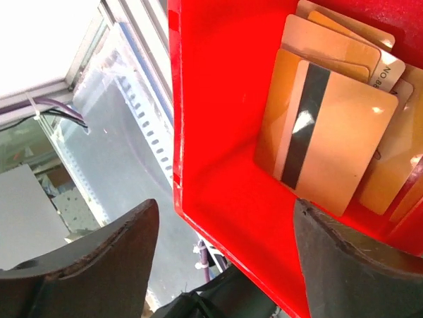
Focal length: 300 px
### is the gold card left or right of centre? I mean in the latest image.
right

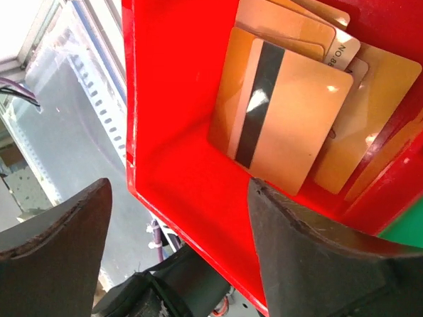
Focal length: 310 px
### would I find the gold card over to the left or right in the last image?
right

